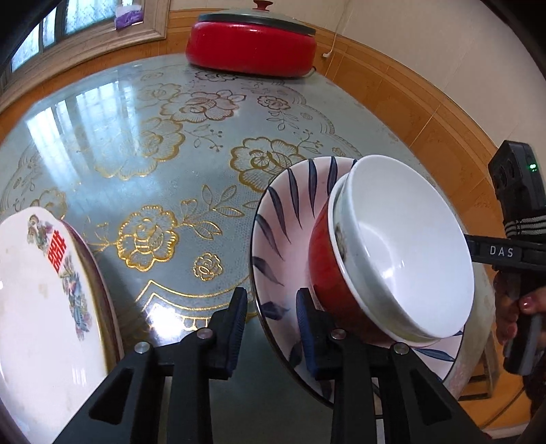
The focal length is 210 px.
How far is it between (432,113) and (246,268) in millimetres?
1145

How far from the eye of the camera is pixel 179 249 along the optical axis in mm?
142

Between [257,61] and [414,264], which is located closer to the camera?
[414,264]

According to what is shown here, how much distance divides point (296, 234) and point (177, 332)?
9.9cm

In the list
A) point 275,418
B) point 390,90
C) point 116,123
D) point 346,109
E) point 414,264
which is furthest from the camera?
point 390,90

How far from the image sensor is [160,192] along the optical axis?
16.1cm

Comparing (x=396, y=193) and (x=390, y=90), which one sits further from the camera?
(x=390, y=90)

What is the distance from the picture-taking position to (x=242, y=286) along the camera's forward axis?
0.459ft

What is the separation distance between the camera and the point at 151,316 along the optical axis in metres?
0.114

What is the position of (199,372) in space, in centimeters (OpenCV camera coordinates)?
(-2.3, 4.3, 5.5)

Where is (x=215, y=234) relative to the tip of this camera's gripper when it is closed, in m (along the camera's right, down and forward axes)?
(-0.043, -0.037, 0.024)

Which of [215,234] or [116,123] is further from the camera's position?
[116,123]

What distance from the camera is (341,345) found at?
0.220 ft

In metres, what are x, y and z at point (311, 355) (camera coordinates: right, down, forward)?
(0.015, 0.043, 0.068)

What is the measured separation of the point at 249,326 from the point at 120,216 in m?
0.134

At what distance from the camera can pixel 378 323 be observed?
3.08 inches

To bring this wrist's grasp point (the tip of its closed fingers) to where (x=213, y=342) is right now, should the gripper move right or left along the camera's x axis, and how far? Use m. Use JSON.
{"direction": "left", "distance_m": 0.022}

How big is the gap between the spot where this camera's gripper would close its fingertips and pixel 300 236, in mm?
40

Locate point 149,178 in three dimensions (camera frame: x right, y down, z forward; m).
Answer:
(-0.114, -0.055, 0.165)

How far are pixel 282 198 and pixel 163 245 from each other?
9.2 cm

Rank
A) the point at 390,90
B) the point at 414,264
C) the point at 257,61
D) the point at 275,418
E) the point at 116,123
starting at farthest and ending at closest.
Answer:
the point at 390,90 → the point at 257,61 → the point at 116,123 → the point at 414,264 → the point at 275,418

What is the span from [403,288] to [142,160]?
25.8cm

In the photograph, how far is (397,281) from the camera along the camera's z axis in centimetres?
13.3

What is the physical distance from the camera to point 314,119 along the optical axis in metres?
0.289

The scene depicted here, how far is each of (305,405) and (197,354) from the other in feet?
0.317

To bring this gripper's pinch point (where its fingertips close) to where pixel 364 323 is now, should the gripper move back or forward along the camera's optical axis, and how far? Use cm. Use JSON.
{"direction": "back", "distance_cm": 4.8}

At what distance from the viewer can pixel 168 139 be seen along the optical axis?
19.6cm
